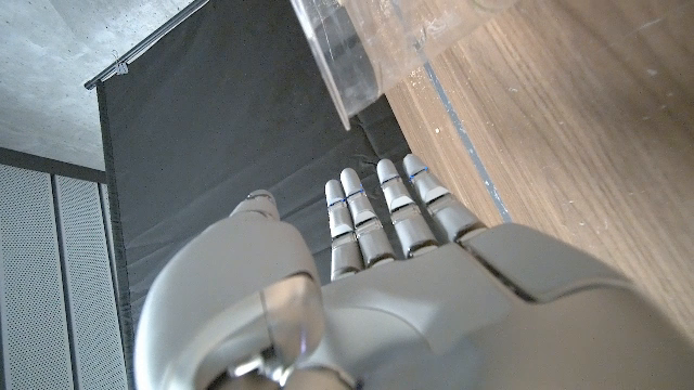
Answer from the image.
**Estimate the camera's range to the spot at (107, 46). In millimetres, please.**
About 894 mm.

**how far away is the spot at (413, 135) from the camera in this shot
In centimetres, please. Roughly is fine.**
The camera is 48 cm from the spot at (413, 135).

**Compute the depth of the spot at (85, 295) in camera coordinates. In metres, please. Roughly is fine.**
Looks like 1.11 m.

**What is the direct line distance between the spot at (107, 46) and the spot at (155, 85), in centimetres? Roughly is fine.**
The distance is about 32 cm.

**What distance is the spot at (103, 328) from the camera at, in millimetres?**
Approximately 1099 mm.

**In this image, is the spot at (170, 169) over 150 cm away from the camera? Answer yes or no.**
no

